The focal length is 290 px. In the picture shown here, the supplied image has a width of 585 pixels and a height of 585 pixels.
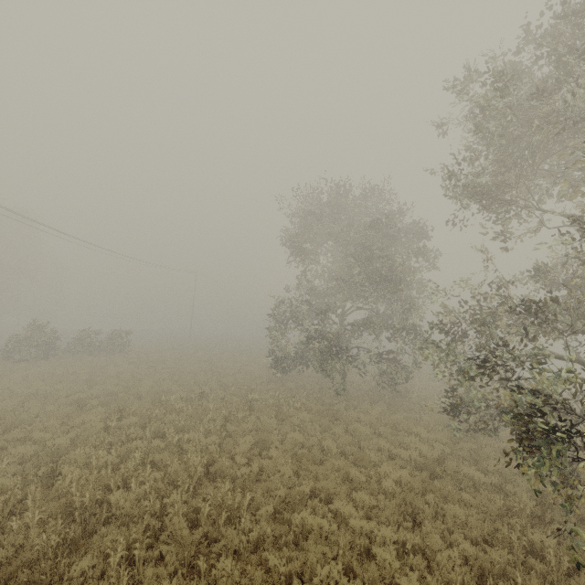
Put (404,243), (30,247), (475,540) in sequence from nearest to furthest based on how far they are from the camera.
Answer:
1. (475,540)
2. (404,243)
3. (30,247)

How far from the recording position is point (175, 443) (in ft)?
34.1

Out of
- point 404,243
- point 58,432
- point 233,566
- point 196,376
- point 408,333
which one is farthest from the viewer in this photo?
point 196,376

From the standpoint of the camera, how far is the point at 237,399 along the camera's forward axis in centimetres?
1573

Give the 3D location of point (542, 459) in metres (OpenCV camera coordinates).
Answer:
(4.58, 3.05, 5.36)

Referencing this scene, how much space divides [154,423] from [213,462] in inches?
140

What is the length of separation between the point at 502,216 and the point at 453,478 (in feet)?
29.5

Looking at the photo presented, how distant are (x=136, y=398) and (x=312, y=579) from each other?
1373 centimetres

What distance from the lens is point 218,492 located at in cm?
771

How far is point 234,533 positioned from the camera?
5949mm

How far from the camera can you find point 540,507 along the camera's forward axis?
7340mm

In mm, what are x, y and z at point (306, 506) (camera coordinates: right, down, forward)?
(366, 5542, 7562)

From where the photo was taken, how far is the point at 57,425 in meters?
11.4

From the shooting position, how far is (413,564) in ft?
19.3

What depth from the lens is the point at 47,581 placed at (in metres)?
4.92

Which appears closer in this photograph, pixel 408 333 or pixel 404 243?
pixel 408 333

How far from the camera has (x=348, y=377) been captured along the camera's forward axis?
24859 millimetres

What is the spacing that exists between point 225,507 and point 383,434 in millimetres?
7906

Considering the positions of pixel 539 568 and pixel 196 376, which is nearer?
pixel 539 568

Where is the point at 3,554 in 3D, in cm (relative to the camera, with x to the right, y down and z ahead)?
(-558, 505, 564)

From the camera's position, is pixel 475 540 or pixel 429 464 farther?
pixel 429 464
